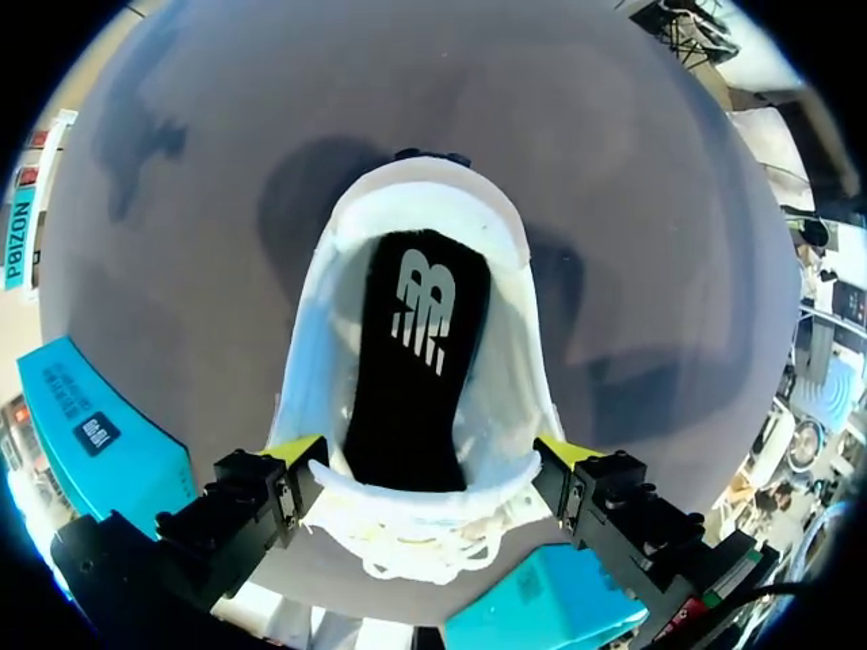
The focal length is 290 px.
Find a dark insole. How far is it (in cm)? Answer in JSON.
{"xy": [428, 283], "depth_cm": 13.3}
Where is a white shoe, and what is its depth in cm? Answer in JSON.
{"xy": [416, 369], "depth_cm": 14.2}
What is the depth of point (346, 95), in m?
0.141
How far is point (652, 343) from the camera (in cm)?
19.6
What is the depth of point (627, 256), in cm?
17.7
